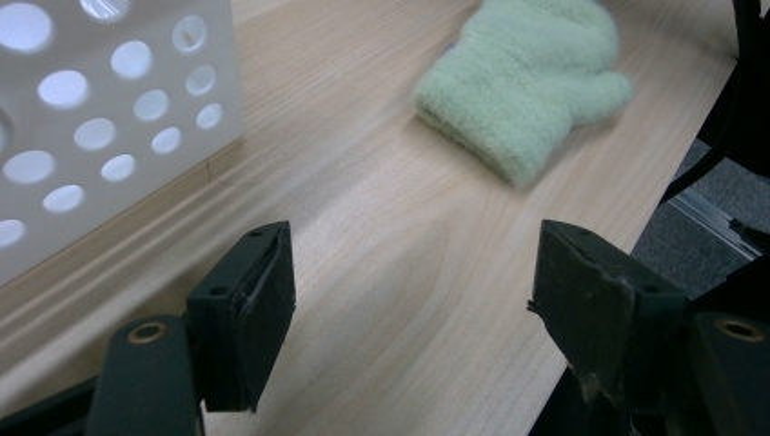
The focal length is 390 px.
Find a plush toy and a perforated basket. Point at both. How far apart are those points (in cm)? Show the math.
Plush toy: at (522, 82), depth ≈ 15.5 cm
Perforated basket: at (120, 100), depth ≈ 9.4 cm
Offset in the image plane ≈ 12.1 cm
Depth offset = 15.5 − 9.4 = 6.1 cm
Straight-line distance = √(offset in the image plane² + depth offset²) = √(12.1² + 6.1²) = 13.6 cm
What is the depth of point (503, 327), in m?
0.131
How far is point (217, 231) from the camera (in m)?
0.127
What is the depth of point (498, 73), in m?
0.154
